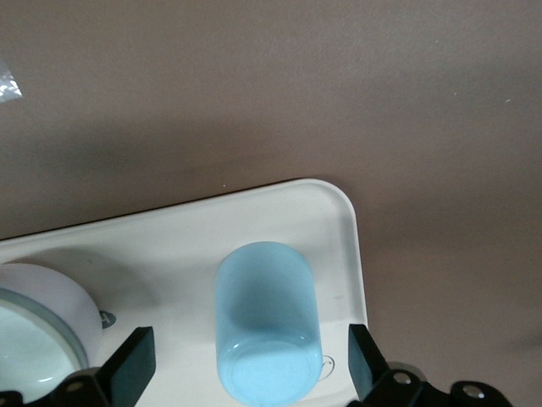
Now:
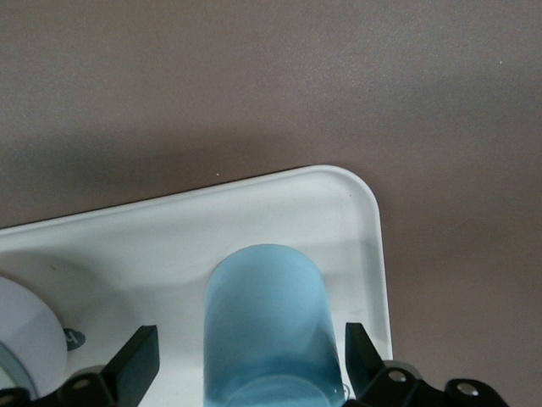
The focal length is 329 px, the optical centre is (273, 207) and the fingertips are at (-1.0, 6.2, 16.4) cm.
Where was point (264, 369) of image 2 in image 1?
[261, 337]
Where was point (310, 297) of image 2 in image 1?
[298, 283]
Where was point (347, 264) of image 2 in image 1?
[331, 257]
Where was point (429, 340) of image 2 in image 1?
[401, 320]
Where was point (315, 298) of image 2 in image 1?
[302, 285]
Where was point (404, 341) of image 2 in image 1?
[379, 320]
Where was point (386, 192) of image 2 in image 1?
[362, 198]
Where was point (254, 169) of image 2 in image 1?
[253, 180]
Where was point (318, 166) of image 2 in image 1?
[306, 180]
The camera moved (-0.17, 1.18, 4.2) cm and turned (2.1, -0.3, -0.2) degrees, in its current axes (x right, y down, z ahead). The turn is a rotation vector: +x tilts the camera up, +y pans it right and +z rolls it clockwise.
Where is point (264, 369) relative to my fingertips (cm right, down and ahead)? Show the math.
Same point in image 1: (261, 337)
Lens distortion: small
Corrected for the turn = (261, 337) rotated by (-2.1, 0.3, 0.2) degrees = (262, 351)
Disparity in y = 351 - 369 = -18 px
Pixels from centre = 351 - 207 = 144 px
Depth = (focal length × move down - pixels from centre × move ahead) / disparity = (329 × 1.18 - 144 × 4.2) / (-18) = (388.22 - 604.8) / (-18) = -216.58 / (-18) = 12.0 cm
Right of the camera = (x - centre x) × depth / focal length = (264 - 273) × 12.0 / 329 = -0.3 cm
Down from the camera = (y - centre y) × depth / focal length = (369 - 207) × 12.0 / 329 = 5.9 cm
From the fingertips = (right, down, depth) - fingertips = (-0.3, 5.9, 12.0) - (-1.0, 6.2, 16.4) = (0.7, -0.3, -4.4) cm
If I closed now, would that point be between the fingertips? maybe
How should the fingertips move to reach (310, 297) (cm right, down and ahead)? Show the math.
Same point in image 1: (298, 283)
Lens distortion: small
Corrected for the turn = (298, 283) rotated by (-2.1, 0.3, 0.2) degrees = (300, 296)
Disparity in x = 300 - 310 = -10 px
Pixels from centre = 300 - 273 = 27 px
Depth = (focal length × move right - pixels from centre × move ahead) / disparity = (329 × (-0.17) - 27 × 4.2) / (-10) = (-55.93 - 113.4) / (-10) = -169.33 / (-10) = 16.9 cm
Right of the camera = (x - centre x) × depth / focal length = (310 - 273) × 16.9 / 329 = 1.9 cm
Down from the camera = (y - centre y) × depth / focal length = (297 - 207) × 16.9 / 329 = 4.6 cm
From the fingertips = (right, down, depth) - fingertips = (1.9, 4.6, 16.9) - (-1.0, 6.2, 16.4) = (2.9, -1.6, 0.5) cm
If I closed now, would that point be between the fingertips? maybe
